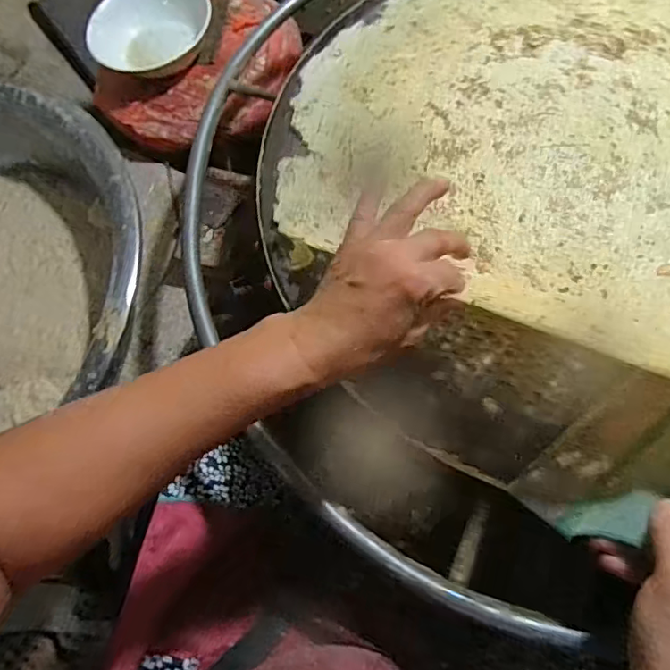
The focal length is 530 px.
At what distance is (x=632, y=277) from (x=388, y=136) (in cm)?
26.9

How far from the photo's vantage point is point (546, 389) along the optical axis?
434 millimetres

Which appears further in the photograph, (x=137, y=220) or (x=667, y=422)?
(x=137, y=220)

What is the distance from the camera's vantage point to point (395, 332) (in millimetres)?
318

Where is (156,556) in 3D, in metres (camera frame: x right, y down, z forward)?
(-0.176, 0.216, 0.577)

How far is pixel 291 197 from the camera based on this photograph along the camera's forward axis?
0.519m

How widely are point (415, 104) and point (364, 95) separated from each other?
0.059m

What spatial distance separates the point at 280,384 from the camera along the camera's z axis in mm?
314

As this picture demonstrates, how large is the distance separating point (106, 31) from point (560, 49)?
25.38 inches

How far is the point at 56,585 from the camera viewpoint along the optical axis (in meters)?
1.172

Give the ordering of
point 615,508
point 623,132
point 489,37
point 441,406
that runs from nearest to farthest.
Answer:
point 615,508 < point 441,406 < point 623,132 < point 489,37

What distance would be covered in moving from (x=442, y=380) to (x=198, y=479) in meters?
0.310

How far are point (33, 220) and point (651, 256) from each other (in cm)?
75.5

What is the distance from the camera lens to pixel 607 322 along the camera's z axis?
0.415 metres

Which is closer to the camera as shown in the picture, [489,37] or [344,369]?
[344,369]

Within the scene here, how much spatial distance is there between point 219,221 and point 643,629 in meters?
0.612

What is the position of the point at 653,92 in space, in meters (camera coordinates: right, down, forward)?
(0.328, -0.250, 0.498)

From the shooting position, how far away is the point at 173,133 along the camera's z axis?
29.76 inches

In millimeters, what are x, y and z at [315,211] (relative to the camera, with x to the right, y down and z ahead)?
(-18, -124, 507)

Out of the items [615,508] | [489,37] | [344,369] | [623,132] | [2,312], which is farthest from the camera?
[2,312]

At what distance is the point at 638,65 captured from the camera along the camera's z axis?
51.0cm

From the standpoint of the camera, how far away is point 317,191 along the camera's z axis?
0.519 meters

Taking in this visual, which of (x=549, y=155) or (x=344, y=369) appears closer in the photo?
(x=344, y=369)
